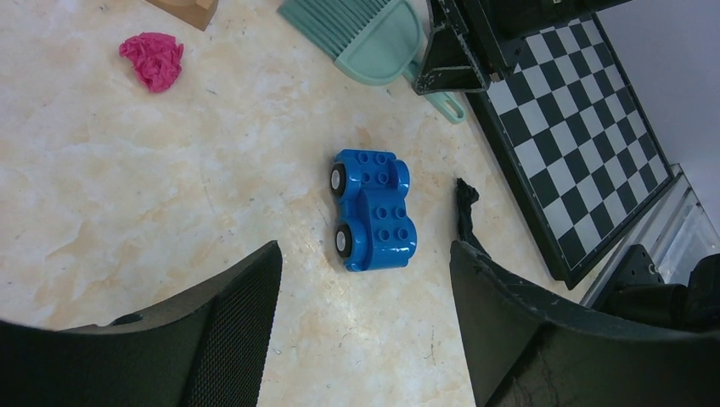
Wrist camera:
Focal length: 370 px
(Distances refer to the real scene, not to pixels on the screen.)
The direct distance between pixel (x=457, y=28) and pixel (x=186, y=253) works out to 9.7 inches.
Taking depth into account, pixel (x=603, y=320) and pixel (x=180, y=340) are 3.4 inches apart.
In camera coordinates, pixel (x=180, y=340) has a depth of 2.7 inches.
